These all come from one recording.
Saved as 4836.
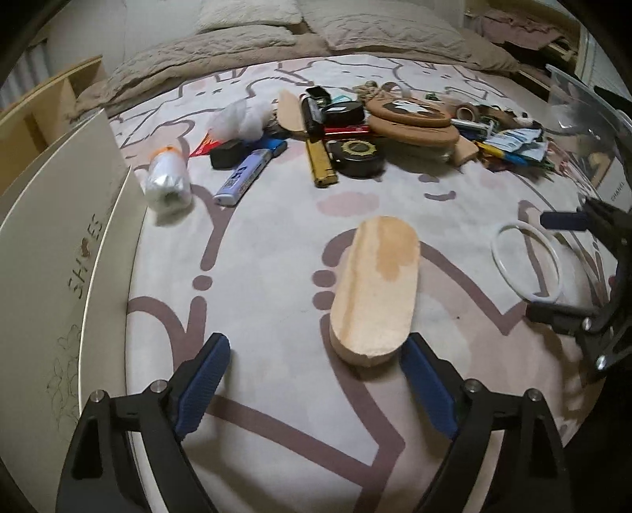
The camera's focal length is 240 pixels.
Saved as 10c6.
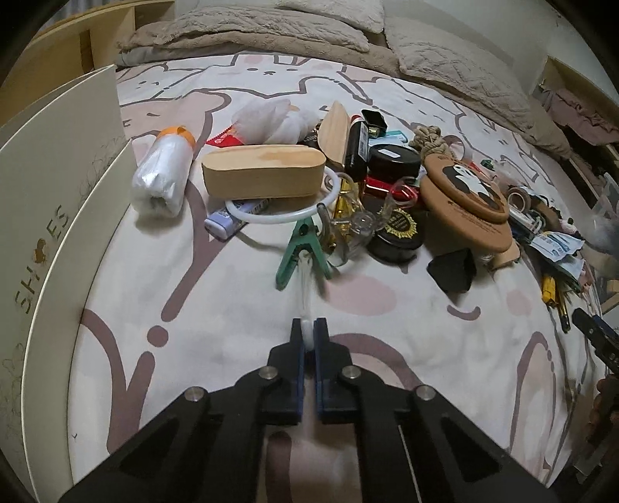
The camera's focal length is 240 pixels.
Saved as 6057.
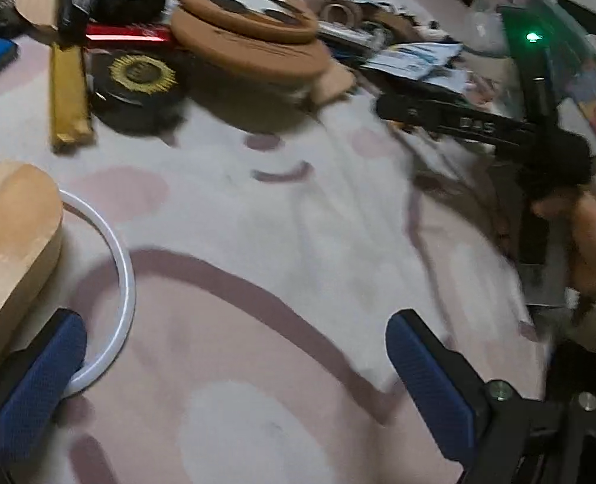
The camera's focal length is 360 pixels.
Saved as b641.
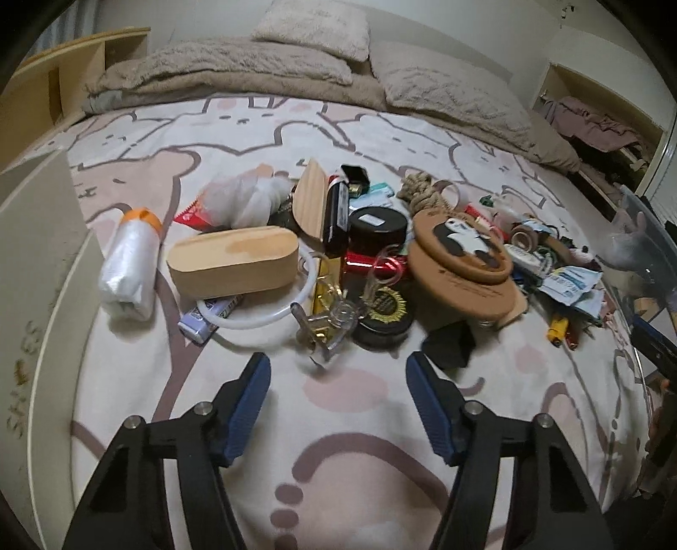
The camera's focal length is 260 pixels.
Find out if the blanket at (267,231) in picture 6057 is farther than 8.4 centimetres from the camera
yes

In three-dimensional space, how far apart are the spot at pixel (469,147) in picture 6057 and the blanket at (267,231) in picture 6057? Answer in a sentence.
The distance is about 26.5 centimetres.

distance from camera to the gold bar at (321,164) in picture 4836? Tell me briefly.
19.9 centimetres.

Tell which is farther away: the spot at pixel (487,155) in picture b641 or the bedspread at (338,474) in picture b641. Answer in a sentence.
The spot at pixel (487,155) in picture b641, it's more distant.

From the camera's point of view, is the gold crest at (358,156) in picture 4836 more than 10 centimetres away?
yes

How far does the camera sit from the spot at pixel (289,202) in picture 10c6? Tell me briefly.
17.2 centimetres or so.

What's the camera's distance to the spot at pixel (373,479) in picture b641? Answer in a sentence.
Its depth is about 11.0 centimetres.

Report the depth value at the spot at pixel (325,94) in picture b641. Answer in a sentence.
It's 54.7 centimetres away.

